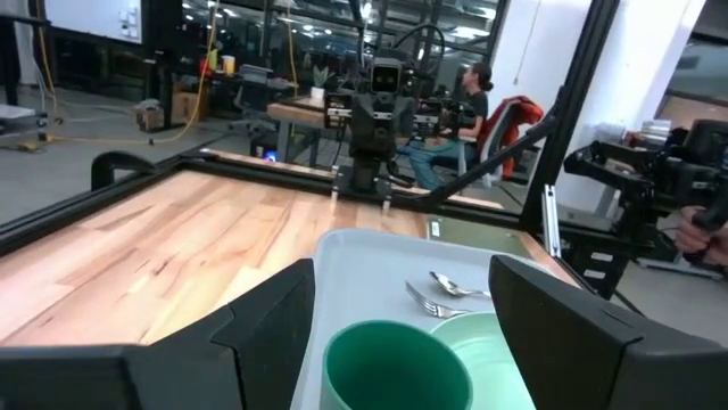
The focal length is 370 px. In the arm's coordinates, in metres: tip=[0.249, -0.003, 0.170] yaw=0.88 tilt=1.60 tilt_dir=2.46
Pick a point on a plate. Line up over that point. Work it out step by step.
Plate: pixel (471, 334)
Where the gripper would land: below the picture
Gap right in the picture: about 0.130 m
Gap up in the picture: about 0.220 m
Picture right, in the arm's axes = (cos(yaw), sin(yaw)) = (cos(0.88), sin(0.88)) = (0.637, 0.771)
Picture up, in the arm's axes = (-sin(yaw), cos(yaw)) = (-0.771, 0.637)
Move = gap right * picture right + gap up * picture up = 0.130 * (0.637, 0.771) + 0.220 * (-0.771, 0.637) = (-0.087, 0.240) m
Goal = tip + move = (0.249, -0.003) + (-0.087, 0.240) = (0.162, 0.237) m
Length of the move = sqrt((-0.087)^2 + 0.240^2) = 0.255 m
Lined up already (within 0.02 m)? 0.255 >= 0.02, so no
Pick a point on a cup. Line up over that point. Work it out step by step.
Cup: pixel (393, 369)
Where the gripper would land: below the picture
Gap right in the picture: about 0.029 m
Gap up in the picture: about 0.091 m
Picture right, in the arm's axes = (cos(yaw), sin(yaw)) = (cos(0.88), sin(0.88)) = (0.637, 0.771)
Picture up, in the arm's axes = (-sin(yaw), cos(yaw)) = (-0.771, 0.637)
Move = gap right * picture right + gap up * picture up = 0.029 * (0.637, 0.771) + 0.091 * (-0.771, 0.637) = (-0.052, 0.080) m
Goal = tip + move = (0.249, -0.003) + (-0.052, 0.080) = (0.197, 0.077) m
Length of the move = sqrt((-0.052)^2 + 0.080^2) = 0.095 m
Lined up already (within 0.02 m)? 0.095 >= 0.02, so no
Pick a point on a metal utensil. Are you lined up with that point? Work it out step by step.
Metal utensil: pixel (448, 285)
Where the gripper would land: below the picture
Gap right in the picture: about 0.132 m
Gap up in the picture: about 0.339 m
Picture right, in the arm's axes = (cos(yaw), sin(yaw)) = (cos(0.88), sin(0.88)) = (0.637, 0.771)
Picture up, in the arm's axes = (-sin(yaw), cos(yaw)) = (-0.771, 0.637)
Move = gap right * picture right + gap up * picture up = 0.132 * (0.637, 0.771) + 0.339 * (-0.771, 0.637) = (-0.177, 0.318) m
Goal = tip + move = (0.249, -0.003) + (-0.177, 0.318) = (0.072, 0.315) m
Length of the move = sqrt((-0.177)^2 + 0.318^2) = 0.364 m
Lined up (within 0.02 m)? 0.364 >= 0.02, so no
